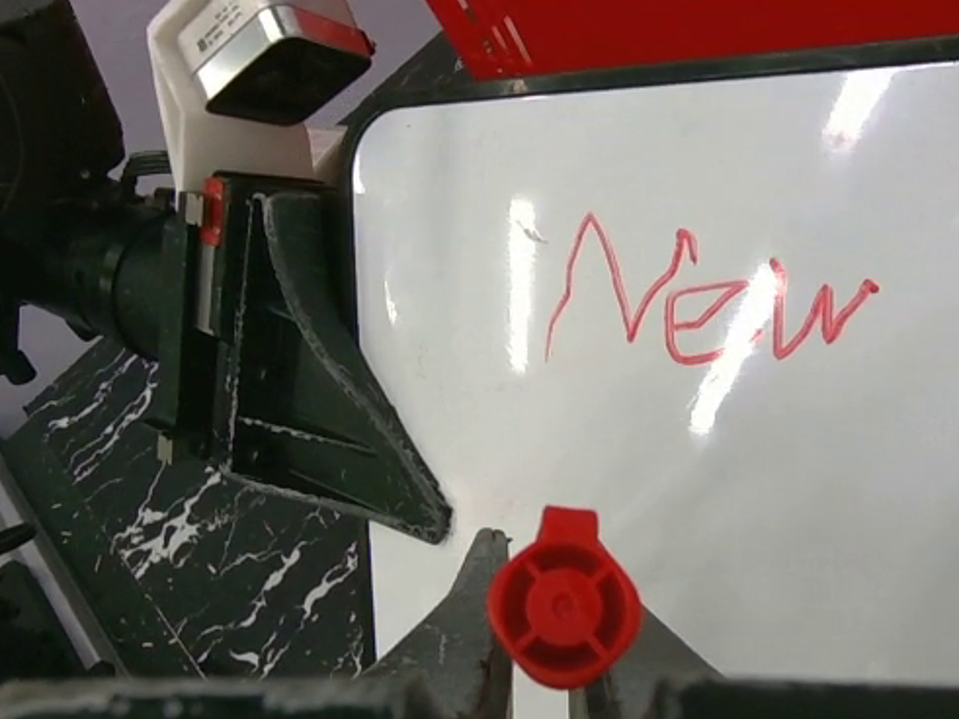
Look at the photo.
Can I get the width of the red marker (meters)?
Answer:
0.015 m
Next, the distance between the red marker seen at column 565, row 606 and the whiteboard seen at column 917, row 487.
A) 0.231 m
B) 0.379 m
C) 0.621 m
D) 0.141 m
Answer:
D) 0.141 m
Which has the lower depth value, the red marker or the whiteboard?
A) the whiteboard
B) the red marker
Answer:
B) the red marker
